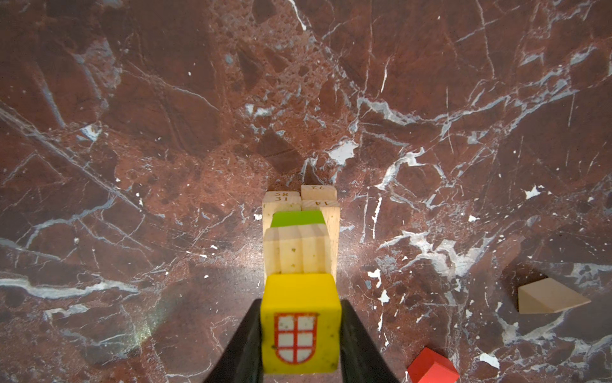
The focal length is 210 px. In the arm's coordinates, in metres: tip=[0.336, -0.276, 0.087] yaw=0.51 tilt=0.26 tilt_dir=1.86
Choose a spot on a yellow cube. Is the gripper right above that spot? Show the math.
Yellow cube: pixel (300, 328)
Going straight down, the gripper lands at: (302, 314)
Offset right in the image ≈ -0.002 m
Offset up in the image ≈ 0.009 m (measured parallel to the ground, though from here the point appears below the landing spot)
Image right, in the arm's axes = (cos(yaw), sin(yaw)) = (cos(0.51), sin(0.51)) = (0.873, 0.488)
Image up, in the arm's axes = (-sin(yaw), cos(yaw)) = (-0.488, 0.873)
Move = offset right × image right + offset up × image up = -0.002 × (0.873, 0.488) + 0.009 × (-0.488, 0.873) = (-0.006, 0.007) m
Goal = tip + move = (0.336, -0.276) + (-0.006, 0.007) = (0.330, -0.269) m
Distance to move = √((-0.006)² + 0.007²) = 0.009 m
Lined up (within 0.02 m)? 0.009 < 0.02, so yes
